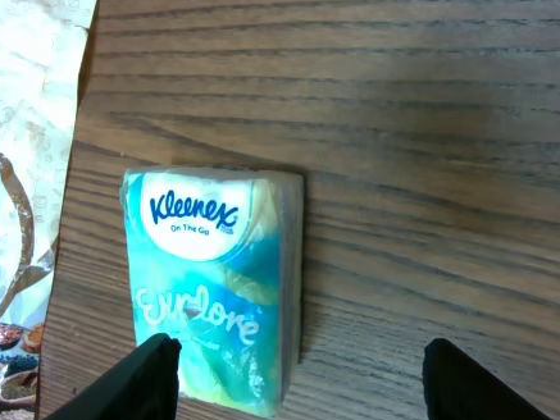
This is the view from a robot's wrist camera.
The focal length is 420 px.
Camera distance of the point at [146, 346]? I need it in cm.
8.7 centimeters from the camera.
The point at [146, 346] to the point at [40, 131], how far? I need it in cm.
roughly 11.4 centimeters
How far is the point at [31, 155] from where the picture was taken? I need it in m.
Around 0.166 meters.
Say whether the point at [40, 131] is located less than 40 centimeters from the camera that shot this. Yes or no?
Yes
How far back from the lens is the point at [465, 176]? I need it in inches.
Roughly 4.7 inches.
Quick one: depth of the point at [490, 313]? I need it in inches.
Estimated at 4.9 inches.
